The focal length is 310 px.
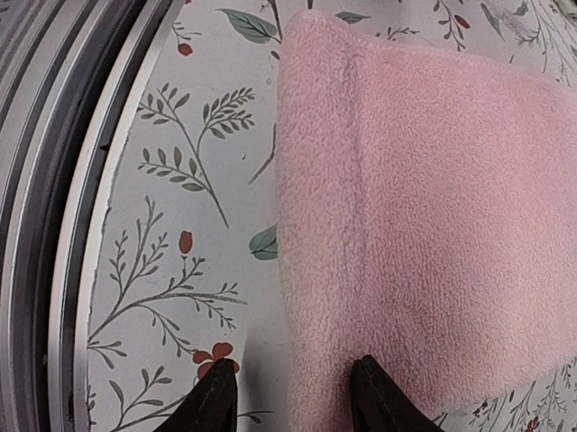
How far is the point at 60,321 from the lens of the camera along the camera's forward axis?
4.71 inches

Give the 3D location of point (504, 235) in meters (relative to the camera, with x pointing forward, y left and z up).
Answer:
(0.110, -0.093, -0.009)

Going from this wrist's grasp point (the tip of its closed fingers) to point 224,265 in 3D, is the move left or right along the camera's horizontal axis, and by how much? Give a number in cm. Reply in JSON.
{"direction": "left", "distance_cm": 2.6}

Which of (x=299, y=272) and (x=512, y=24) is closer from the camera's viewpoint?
(x=299, y=272)

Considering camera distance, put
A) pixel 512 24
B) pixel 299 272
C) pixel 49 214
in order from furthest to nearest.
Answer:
1. pixel 512 24
2. pixel 49 214
3. pixel 299 272

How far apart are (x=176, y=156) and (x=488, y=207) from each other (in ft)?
0.428

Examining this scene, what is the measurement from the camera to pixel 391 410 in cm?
6.0

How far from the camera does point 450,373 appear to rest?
0.101 metres

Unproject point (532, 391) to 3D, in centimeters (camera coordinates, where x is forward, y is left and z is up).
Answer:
(11.4, -13.5, -9.9)

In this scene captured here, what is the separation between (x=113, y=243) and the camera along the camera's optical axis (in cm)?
11.0

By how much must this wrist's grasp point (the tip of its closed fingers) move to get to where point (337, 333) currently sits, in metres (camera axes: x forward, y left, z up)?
(0.002, -0.014, 0.013)

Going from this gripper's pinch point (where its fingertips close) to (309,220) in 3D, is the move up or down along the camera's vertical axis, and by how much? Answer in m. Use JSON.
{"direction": "up", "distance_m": 0.050}

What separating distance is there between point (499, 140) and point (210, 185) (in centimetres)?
12.8

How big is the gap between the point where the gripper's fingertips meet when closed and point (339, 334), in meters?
0.020

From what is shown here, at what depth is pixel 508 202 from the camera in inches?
4.43

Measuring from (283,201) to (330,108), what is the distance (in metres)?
0.036

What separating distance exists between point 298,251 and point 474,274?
2.87 inches

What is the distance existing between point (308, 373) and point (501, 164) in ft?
0.387

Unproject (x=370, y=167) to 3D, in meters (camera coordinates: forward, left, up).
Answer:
(0.110, -0.030, 0.017)

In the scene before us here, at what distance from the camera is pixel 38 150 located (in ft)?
0.365

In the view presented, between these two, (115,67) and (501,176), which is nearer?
(501,176)

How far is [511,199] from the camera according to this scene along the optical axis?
0.113 meters

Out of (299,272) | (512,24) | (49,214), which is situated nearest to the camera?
(299,272)

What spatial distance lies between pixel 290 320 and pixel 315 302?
11mm

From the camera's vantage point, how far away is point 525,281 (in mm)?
109

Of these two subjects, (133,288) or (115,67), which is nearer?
(133,288)

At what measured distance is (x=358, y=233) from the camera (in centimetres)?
10.4
